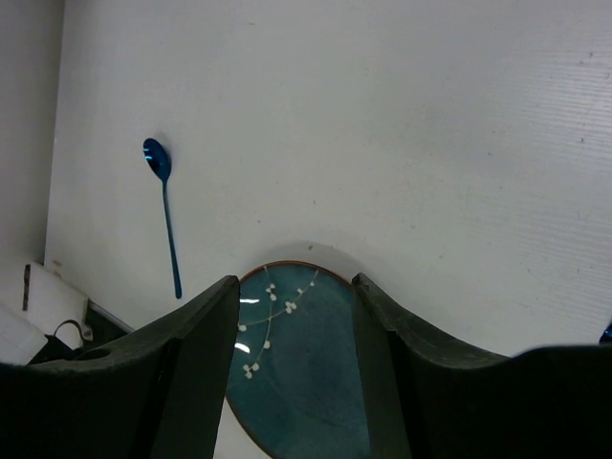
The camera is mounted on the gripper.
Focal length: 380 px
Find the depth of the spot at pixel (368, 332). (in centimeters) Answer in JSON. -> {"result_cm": 10.3}
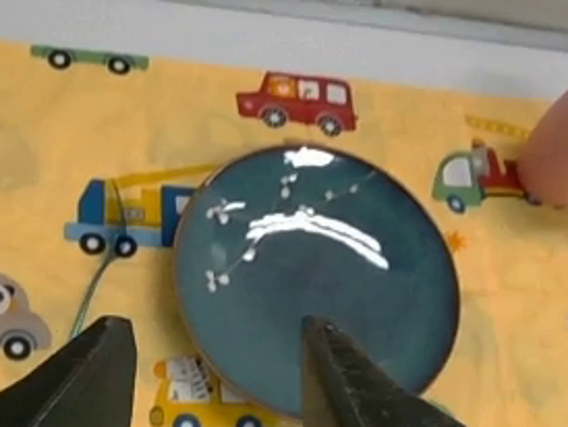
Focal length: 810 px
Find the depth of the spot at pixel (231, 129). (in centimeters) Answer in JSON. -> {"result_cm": 64.6}
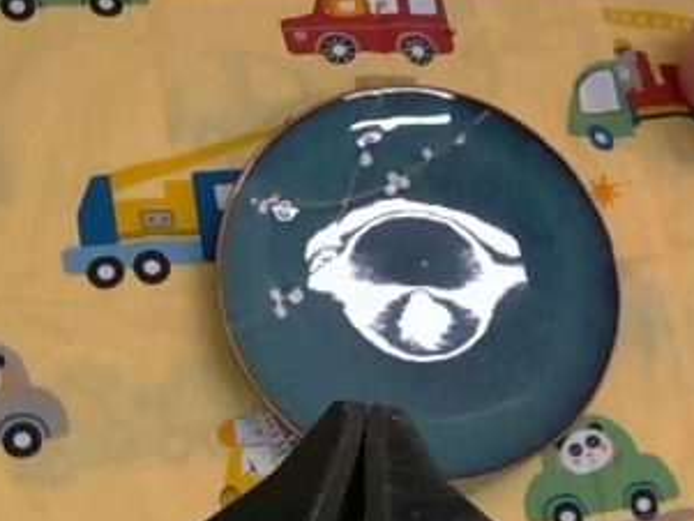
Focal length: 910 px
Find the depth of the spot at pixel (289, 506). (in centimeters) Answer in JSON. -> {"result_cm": 9.6}
